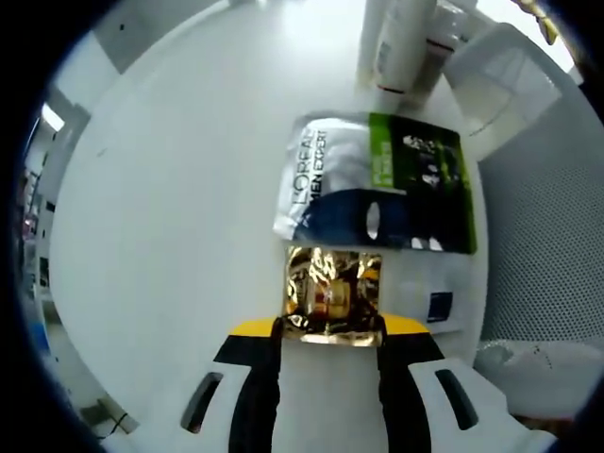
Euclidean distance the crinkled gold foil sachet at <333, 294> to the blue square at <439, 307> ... 8 centimeters.
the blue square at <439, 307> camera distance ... 12 centimeters.
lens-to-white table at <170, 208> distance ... 14 centimeters.
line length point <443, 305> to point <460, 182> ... 10 centimeters.
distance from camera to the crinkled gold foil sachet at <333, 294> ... 13 centimeters.
